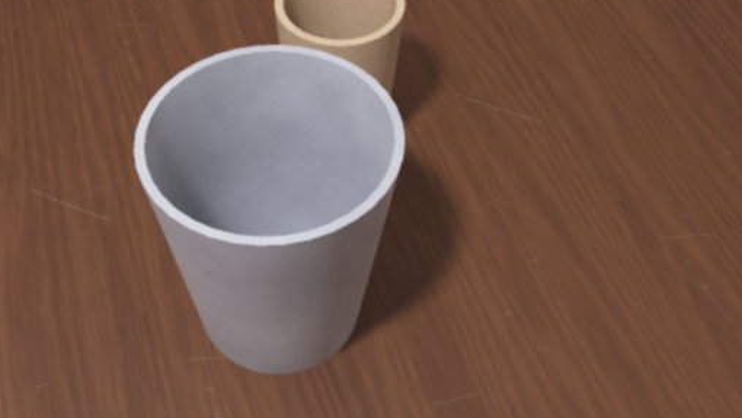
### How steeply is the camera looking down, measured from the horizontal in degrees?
51

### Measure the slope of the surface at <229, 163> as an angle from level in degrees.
82

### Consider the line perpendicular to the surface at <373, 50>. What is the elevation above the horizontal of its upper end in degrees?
3

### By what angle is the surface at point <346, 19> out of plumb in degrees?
4

